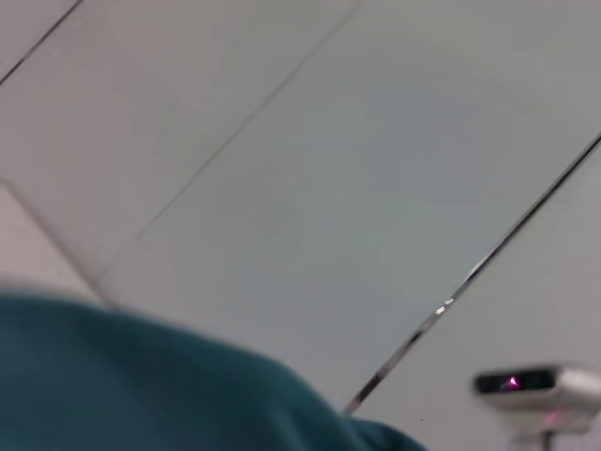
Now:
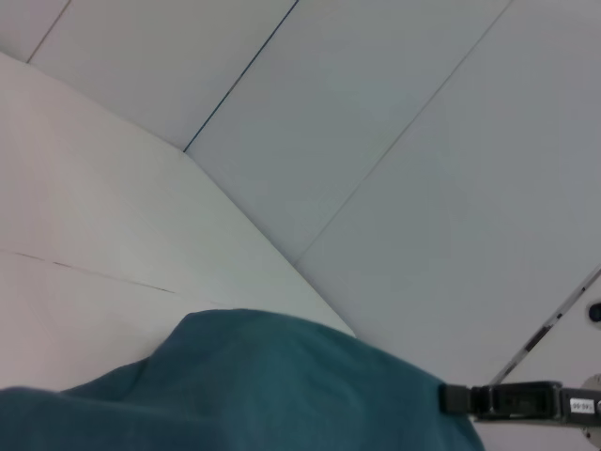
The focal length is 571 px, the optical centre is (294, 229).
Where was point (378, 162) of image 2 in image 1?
[203, 167]
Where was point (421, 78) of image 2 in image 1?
[258, 73]
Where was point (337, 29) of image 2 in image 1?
[164, 0]
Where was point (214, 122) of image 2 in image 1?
[0, 94]
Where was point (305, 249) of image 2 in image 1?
[106, 267]
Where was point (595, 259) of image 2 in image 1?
[431, 302]
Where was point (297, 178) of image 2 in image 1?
[102, 176]
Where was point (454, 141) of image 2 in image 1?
[291, 152]
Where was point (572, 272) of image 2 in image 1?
[406, 314]
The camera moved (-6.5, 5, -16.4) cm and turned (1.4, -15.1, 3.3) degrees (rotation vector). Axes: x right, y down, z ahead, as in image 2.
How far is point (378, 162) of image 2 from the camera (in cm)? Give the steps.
Same point in image 1: (203, 167)
Lens distortion: small
Corrected for the turn = (203, 167) rotated by (-1.4, 15.1, -3.3) degrees = (351, 183)
Parallax in x = 351 - 378 = -27 px
Pixels from centre = 351 - 294 = 57 px
Depth = (focal length · move right - pixels from centre · move ahead) / parallax = (571 · (-6.5) - 57 · (-16.4)) / (-27) = (-3711.5 - (-934.8)) / (-27) = -2776.7 / (-27) = 102.8 cm
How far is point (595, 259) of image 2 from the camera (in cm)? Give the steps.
Same point in image 1: (431, 302)
Lens distortion: small
Corrected for the turn = (431, 302) rotated by (-1.4, 15.1, -3.3) degrees = (611, 311)
Parallax in y = 311 - 259 = 52 px
Pixels from centre = 311 - 229 = 82 px
Depth = (focal length · move down - pixels from centre · move ahead) / parallax = (571 · 5 - 82 · (-16.4)) / 52 = (2855 - (-1344.8)) / 52 = 4199.8 / 52 = 80.8 cm
